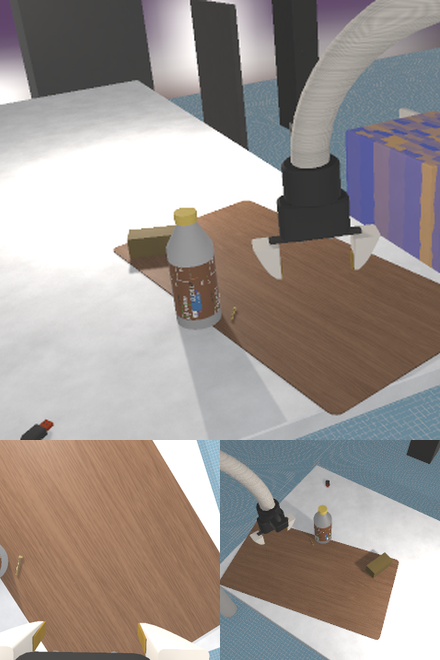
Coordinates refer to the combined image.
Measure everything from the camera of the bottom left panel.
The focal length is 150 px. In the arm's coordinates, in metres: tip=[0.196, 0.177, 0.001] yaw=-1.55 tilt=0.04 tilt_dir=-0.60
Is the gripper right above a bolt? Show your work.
Bolt: pixel (18, 564)
Spot straight below the gripper: (94, 598)
Error right in the image ≈ -0.110 m
Error up in the image ≈ 0.048 m
Image right, in the arm's axes = (cos(yaw), sin(yaw)) = (cos(-1.55), sin(-1.55)) = (0.021, -1.000)
Image up, in the arm's axes = (-sin(yaw), cos(yaw)) = (1.000, 0.021)
Move = error right × image right + error up × image up = -0.110 × (0.021, -1.000) + 0.048 × (1.000, 0.021) = (0.046, 0.111) m
Target = tip + move = (0.196, 0.177) + (0.046, 0.111) = (0.242, 0.288) m
Distance to move = √(0.046² + 0.111²) = 0.120 m
Lined up (within 0.02 m)? 0.120 ≥ 0.02, so no
